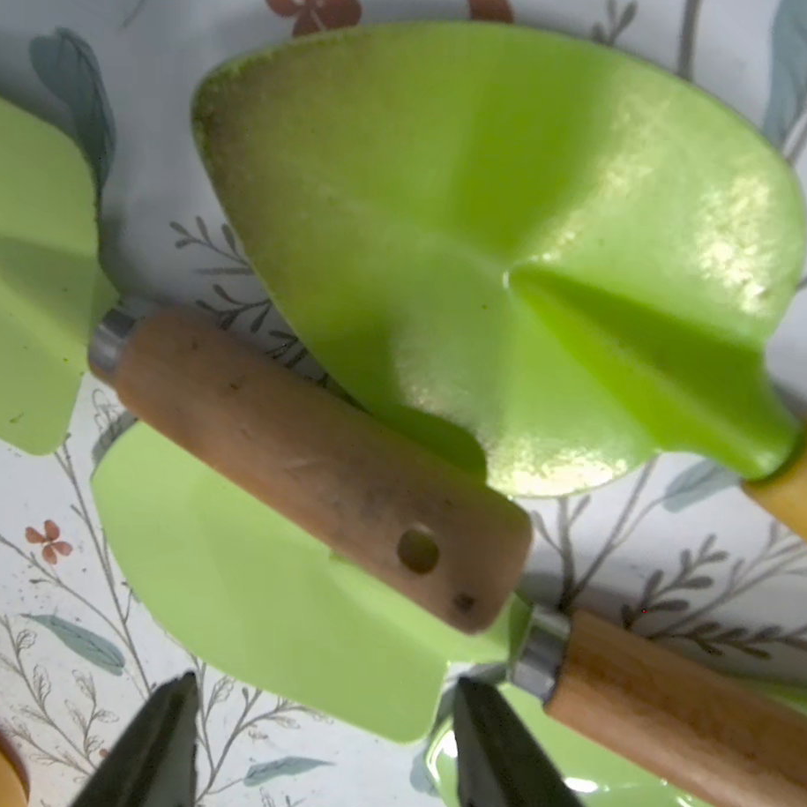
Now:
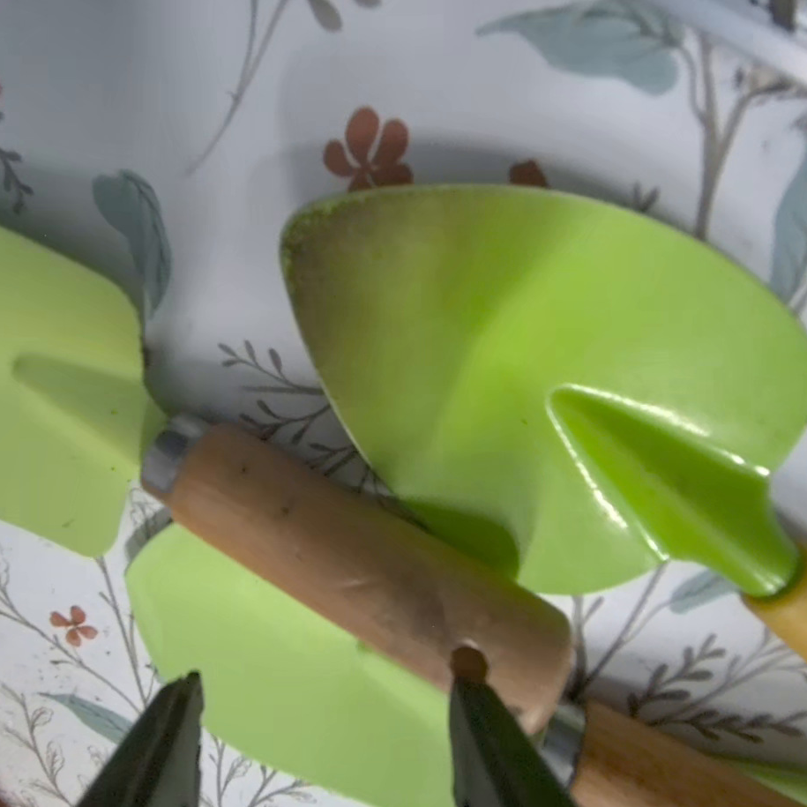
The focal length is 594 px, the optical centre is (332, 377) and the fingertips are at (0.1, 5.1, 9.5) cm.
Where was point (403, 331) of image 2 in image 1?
[339, 207]
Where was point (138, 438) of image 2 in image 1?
[88, 318]
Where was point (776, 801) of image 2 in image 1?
[782, 713]
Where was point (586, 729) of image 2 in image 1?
[571, 637]
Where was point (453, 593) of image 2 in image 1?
[408, 478]
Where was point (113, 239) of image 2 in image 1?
[55, 107]
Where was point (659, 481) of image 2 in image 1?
[636, 360]
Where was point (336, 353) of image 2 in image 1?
[267, 236]
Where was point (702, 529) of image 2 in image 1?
[689, 409]
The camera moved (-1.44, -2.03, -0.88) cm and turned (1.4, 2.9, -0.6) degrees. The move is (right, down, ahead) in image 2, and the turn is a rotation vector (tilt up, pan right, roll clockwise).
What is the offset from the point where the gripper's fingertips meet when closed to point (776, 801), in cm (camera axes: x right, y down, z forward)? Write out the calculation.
Match in image 1: (782, 713)
Lens distortion: small, but non-square pixels can throw off triangulation
Depth by eye ≈ 12.9 cm
Right of the camera ≈ 9.7 cm
Down from the camera ≈ 8.6 cm
Offset = (right, down, depth) − fingertips = (9.7, 8.6, 12.9) − (0.1, 5.1, 9.5) = (9.6, 3.5, 3.4) cm
Between the fingers? no
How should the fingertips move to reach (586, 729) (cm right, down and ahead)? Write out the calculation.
Match in image 1: (571, 637)
Lens distortion: small
Corrected for the turn = (571, 637) rotated by (-1.4, -2.9, 0.6) degrees = (536, 652)
Parallax in y = 652 − 729 = -77 px
Pixels from centre = 652 − 377 = 275 px
Depth = (focal length × move down − pixels from centre × move ahead) / parallax = (594 × (-2.03) − 275 × (-0.88)) / (-77) = (-1205.82 − (-242)) / (-77) = -963.82 / (-77) = 12.5 cm
Right of the camera ≈ 5.4 cm
Down from the camera ≈ 6.9 cm
Offset = (right, down, depth) − fingertips = (5.4, 6.9, 12.5) − (0.1, 5.1, 9.5) = (5.3, 1.8, 3.0) cm
Between the fingers? no
